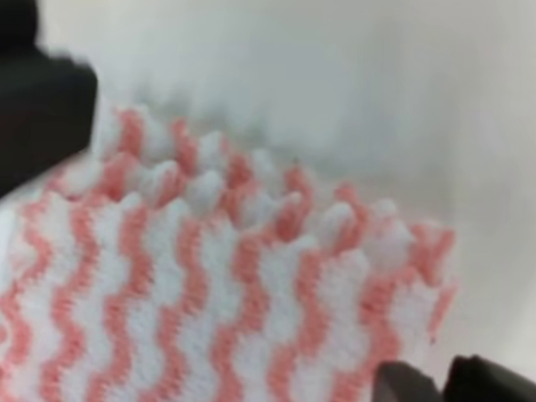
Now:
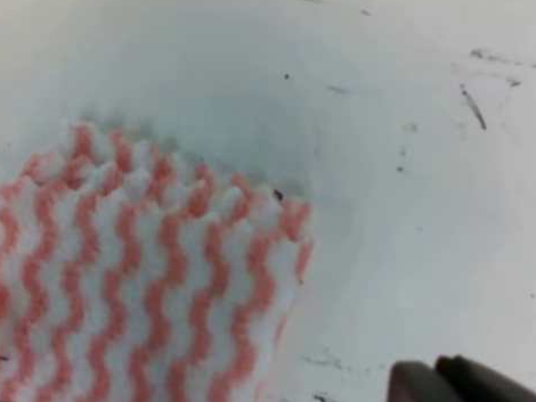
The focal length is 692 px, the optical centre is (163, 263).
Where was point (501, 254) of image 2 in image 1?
out of view
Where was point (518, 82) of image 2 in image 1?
out of view
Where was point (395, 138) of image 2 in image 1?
out of view
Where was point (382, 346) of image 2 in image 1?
out of view
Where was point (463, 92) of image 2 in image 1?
out of view
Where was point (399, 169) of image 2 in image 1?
out of view
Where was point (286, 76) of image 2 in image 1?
out of view
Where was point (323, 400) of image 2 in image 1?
out of view
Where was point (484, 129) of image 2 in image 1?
out of view
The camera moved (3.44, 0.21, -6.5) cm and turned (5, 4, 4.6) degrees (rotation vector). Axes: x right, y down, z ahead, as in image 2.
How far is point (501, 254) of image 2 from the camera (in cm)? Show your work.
Same point in image 1: out of view, so can't triangulate
Estimated depth ~ 19.9 cm
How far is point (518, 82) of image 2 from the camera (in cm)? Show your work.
Same point in image 1: out of view, so can't triangulate
Estimated depth ~ 19.7 cm
